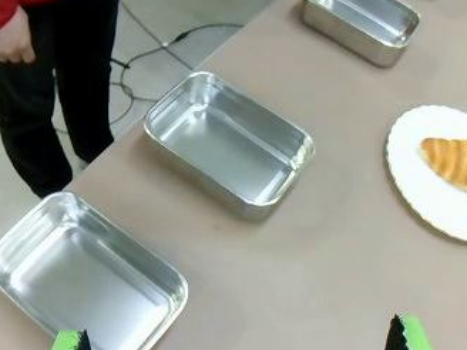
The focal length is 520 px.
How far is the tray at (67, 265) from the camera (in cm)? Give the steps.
Physical size ≈ 12.9 cm
Edges: (47, 331), (124, 232)
Size in pixels = √((124 − 47)² + (331 − 232)²) = 125 px
Depth = focal length × physical size ÷ size in pixels = 520 × 12.9 ÷ 125 = 53.7 cm
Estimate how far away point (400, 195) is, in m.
0.64
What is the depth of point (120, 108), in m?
1.80
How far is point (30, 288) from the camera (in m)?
0.53
